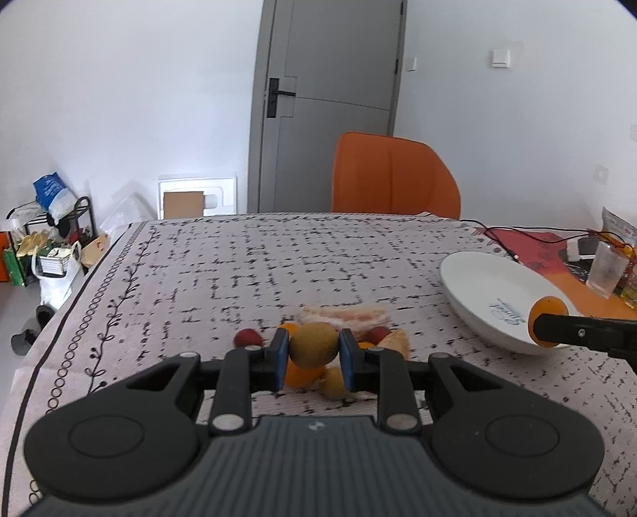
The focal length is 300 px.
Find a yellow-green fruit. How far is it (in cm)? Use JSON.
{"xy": [313, 341], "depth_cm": 13.5}
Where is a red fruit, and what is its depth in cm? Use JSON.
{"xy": [249, 336], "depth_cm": 22.6}
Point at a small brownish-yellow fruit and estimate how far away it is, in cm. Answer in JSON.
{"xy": [333, 385], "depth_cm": 19.7}
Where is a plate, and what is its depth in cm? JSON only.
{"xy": [492, 291], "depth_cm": 34.9}
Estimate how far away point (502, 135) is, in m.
0.922
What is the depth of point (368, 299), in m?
0.320
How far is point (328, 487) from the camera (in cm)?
4.1
